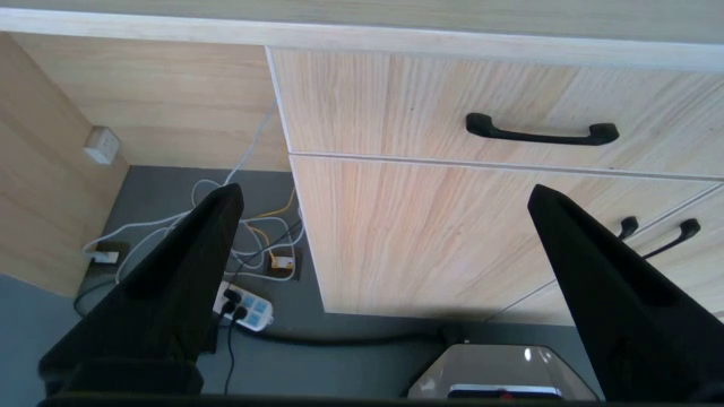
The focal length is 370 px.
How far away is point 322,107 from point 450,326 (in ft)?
2.462

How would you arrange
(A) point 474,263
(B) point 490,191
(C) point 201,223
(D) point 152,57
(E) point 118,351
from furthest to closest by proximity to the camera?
(D) point 152,57 > (A) point 474,263 > (B) point 490,191 > (C) point 201,223 > (E) point 118,351

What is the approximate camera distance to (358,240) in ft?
1.656

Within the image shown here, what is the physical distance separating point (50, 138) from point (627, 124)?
1041 millimetres

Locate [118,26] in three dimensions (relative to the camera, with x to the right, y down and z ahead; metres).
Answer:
(-0.153, -0.113, 0.234)

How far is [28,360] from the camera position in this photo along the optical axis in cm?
82.2

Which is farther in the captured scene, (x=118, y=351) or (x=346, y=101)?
(x=346, y=101)

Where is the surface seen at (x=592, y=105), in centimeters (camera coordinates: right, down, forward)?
(17.2, -7.4, 27.5)

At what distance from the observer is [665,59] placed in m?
0.239

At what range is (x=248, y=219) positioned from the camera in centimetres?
100.8

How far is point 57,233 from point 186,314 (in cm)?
100.9

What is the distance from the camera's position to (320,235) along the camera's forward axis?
19.19 inches

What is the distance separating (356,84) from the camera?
0.266 metres

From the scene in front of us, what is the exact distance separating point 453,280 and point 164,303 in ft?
2.020

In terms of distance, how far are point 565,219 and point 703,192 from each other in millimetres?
399

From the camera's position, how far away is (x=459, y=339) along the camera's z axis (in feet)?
2.904

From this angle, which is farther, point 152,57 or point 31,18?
point 152,57

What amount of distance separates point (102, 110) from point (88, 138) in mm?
90

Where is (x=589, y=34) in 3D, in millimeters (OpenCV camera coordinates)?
(143, -107, 231)

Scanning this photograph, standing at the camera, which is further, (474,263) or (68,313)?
(68,313)

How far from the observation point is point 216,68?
0.766 meters

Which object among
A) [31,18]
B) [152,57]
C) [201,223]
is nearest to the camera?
[201,223]

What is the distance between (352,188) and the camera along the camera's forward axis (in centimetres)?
38.7
